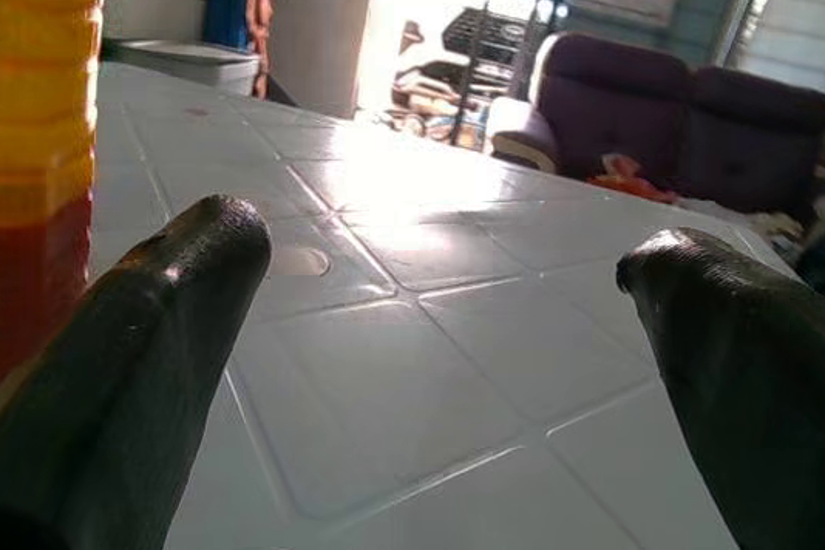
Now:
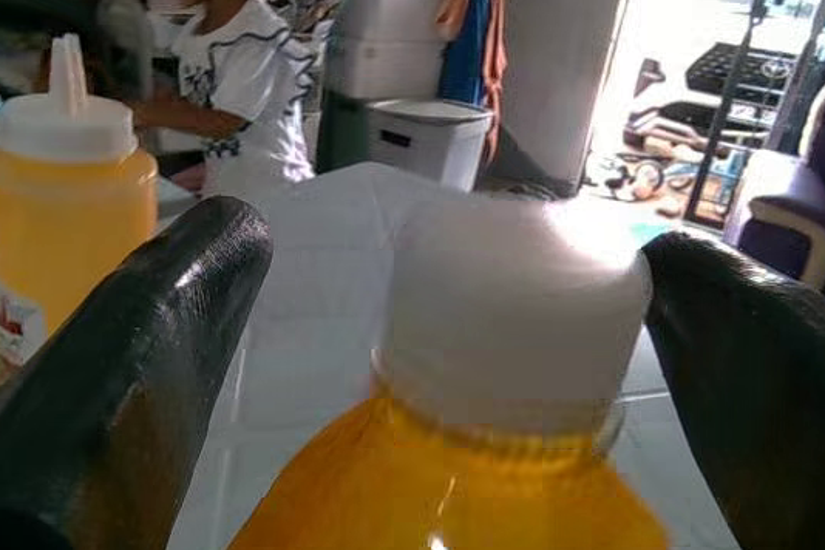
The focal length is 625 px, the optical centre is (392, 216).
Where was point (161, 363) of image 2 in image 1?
on the gripper
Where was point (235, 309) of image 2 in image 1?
on the gripper
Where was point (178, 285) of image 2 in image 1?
on the gripper
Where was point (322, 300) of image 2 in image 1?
hidden
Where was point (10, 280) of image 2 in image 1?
out of view
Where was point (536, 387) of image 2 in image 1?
out of view
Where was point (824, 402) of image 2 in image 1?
on the gripper
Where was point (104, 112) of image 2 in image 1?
out of view
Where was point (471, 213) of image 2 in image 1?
moved
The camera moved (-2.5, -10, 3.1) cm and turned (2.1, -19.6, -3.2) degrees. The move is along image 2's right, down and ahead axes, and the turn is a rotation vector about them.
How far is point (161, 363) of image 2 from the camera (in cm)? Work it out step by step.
Match in image 1: it moves with the camera, so can't triangulate
Estimated depth ≈ 6.5 cm
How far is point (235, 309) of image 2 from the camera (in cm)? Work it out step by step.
Match in image 1: it moves with the camera, so can't triangulate
Estimated depth ≈ 9.0 cm
